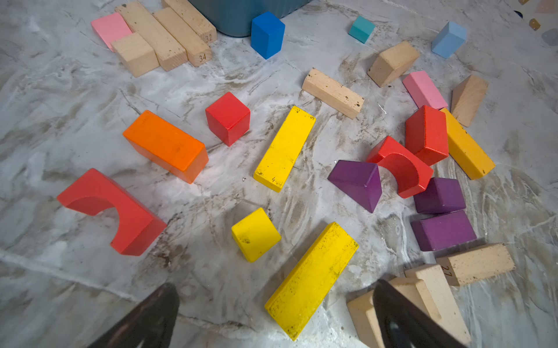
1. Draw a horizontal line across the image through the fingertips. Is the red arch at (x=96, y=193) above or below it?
In the image, the red arch at (x=96, y=193) is above the fingertips.
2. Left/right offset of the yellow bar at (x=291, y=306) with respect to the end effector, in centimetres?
My estimate is 1.2 cm to the right.
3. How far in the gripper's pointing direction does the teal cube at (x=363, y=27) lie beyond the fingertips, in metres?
0.283 m.
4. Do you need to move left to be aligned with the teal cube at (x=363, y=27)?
nope
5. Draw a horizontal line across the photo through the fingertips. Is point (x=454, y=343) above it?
Nope.
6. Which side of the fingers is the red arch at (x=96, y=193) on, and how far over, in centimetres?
Looks like 12.3 cm to the left.
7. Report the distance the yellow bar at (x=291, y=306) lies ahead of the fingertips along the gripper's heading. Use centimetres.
2.8 cm or so.
